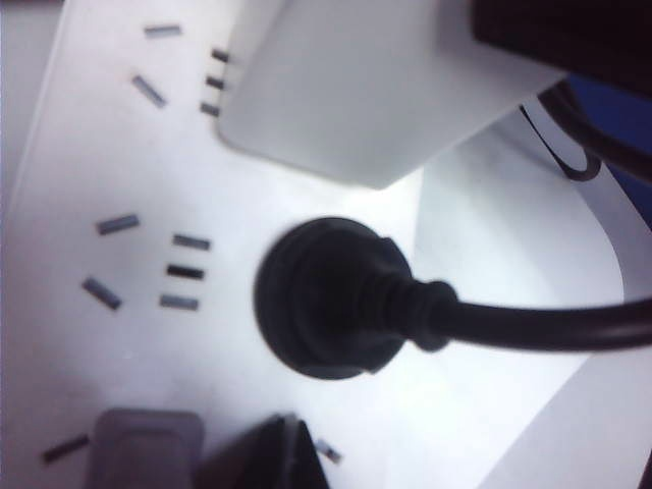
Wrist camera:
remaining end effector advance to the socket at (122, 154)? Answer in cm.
3.0 cm
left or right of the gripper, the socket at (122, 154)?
left
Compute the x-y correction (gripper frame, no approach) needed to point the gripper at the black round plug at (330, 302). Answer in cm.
0.8 cm right, 2.2 cm up
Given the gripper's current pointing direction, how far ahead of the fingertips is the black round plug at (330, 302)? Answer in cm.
1.4 cm
